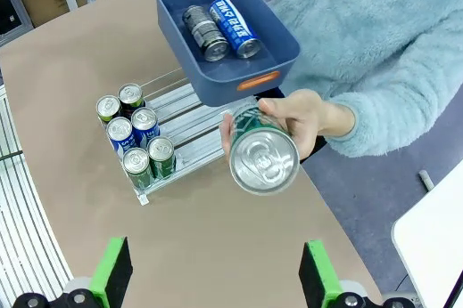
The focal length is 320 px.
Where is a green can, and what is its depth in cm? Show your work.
Pixel: (160, 149)
Opposite edges: (150, 160), (174, 154)
Size in the image = √((174 − 150)² + (160 − 154)²) = 25 px
Physical size ≈ 4.6 cm
Depth = focal length × physical size / size in the image = 320 × 4.6 / 25 = 58.9 cm
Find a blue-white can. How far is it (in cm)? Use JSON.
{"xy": [241, 37], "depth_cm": 57.0}
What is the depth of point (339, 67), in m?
0.619
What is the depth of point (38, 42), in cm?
84.9
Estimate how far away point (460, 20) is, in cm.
40.2
